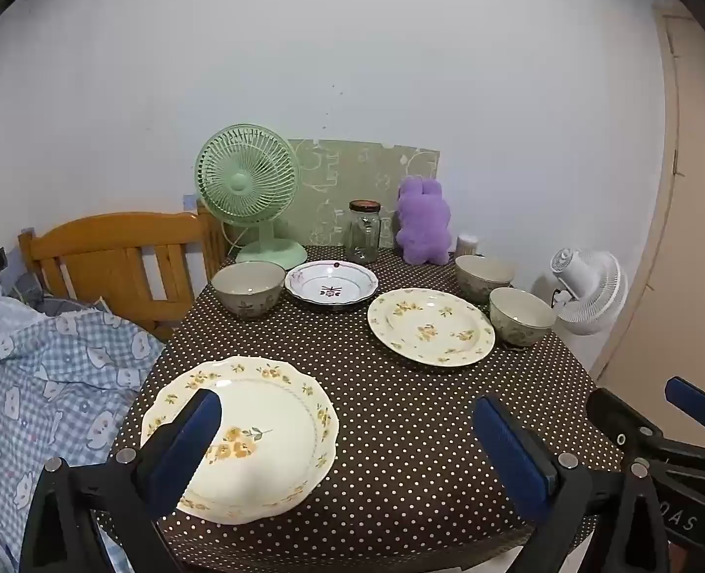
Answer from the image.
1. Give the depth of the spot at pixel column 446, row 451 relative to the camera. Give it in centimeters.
28.7 centimeters
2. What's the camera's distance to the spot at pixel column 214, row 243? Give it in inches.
29.3 inches
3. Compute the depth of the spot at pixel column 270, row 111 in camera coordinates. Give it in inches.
25.2 inches
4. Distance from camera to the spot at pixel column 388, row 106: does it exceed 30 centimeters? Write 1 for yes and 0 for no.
1
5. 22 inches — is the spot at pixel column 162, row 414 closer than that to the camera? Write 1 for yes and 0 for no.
1
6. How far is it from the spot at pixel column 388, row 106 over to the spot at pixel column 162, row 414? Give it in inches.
30.2 inches
